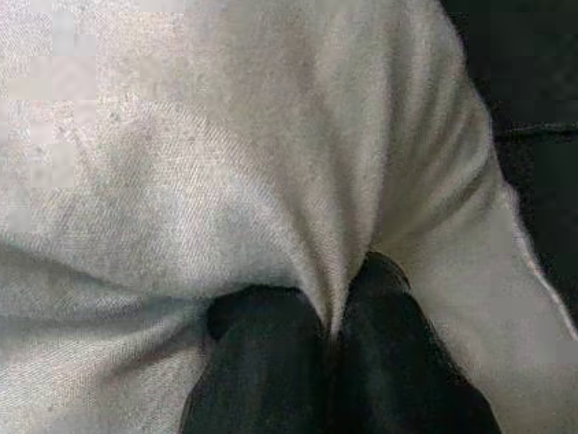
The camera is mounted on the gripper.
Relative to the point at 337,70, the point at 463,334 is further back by 1.2 inches.
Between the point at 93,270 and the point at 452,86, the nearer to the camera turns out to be the point at 93,270.
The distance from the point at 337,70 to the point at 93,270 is 2.0 inches.
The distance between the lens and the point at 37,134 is 3.0 inches.
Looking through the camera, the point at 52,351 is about 3.2 inches away.
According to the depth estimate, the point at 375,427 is 2.4 inches from the camera.
